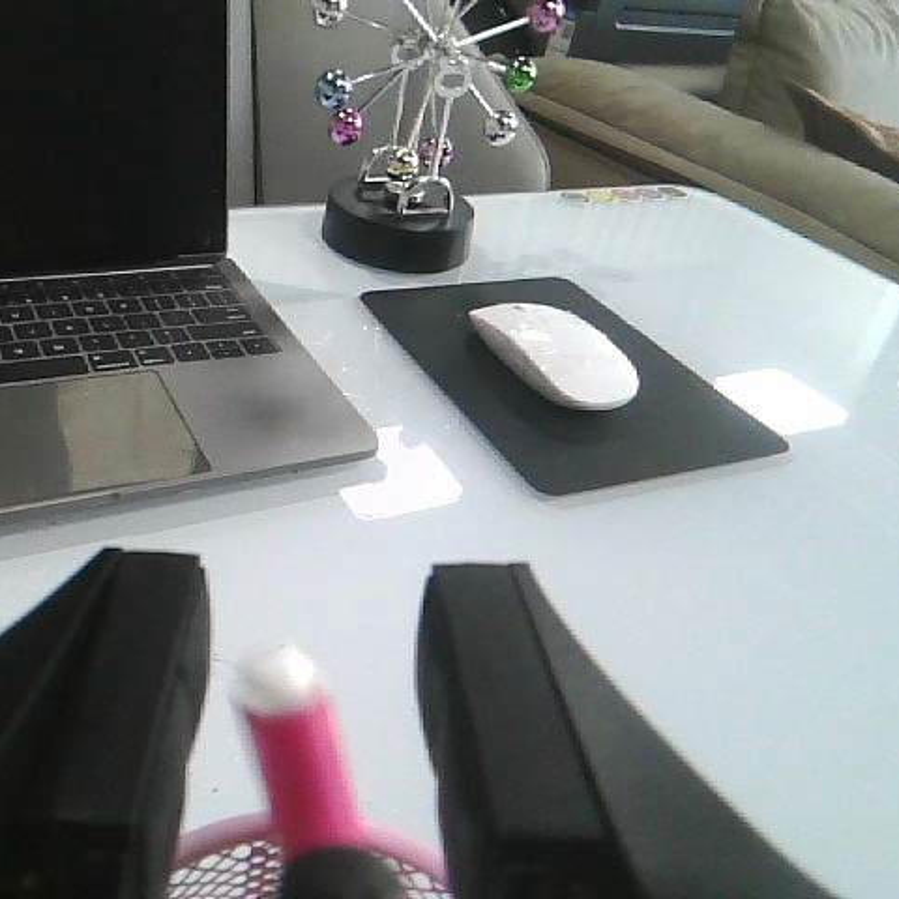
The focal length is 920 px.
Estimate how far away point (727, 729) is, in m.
0.328
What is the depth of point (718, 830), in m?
0.070
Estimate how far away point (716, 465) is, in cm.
47.0
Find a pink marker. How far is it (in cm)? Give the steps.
Location: (283, 701)
Edge pixels: (259, 763), (340, 740)
Size in pixels = √((340 - 259)² + (763 - 740)²) = 84 px
True size ≈ 1.4 cm
Depth = focal length · true size / size in pixels = 920 · 1.4 / 84 = 15.3 cm
